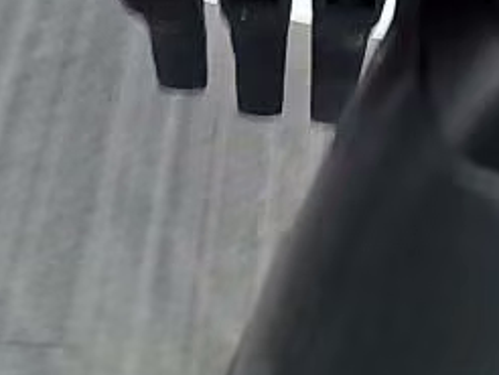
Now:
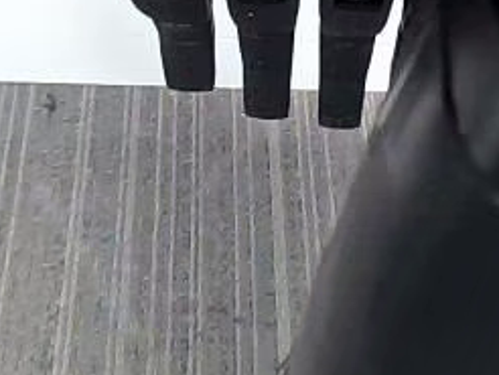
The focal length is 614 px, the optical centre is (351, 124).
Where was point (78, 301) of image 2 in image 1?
[279, 191]
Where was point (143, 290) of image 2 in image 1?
hidden
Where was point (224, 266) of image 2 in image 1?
hidden
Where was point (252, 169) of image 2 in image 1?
hidden
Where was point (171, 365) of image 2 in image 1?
hidden
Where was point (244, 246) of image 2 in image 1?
hidden
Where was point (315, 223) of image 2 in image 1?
hidden
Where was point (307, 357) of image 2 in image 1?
on the gripper
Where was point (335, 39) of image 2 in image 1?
on the gripper
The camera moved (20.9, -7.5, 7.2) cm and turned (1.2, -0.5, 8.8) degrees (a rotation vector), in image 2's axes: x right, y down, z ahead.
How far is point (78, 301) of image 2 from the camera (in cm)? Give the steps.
Same point in image 1: (279, 191)
Lens distortion: small
Without the rotation = (279, 191) rotated by (-1.2, 0.5, -8.8) degrees = (296, 214)
Disparity in x = 296 - 78 = 218 px
Pixels from centre = 296 - 351 = -55 px
Depth = (focal length · move right - pixels from centre · move ahead) / disparity = (614 · 20.9 - (-55) · 7.2) / 218 = (12832.6 - (-396)) / 218 = 13228.6 / 218 = 60.7 cm
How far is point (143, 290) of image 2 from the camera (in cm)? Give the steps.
Same point in image 1: hidden, so can't triangulate
Depth ≈ 62.3 cm
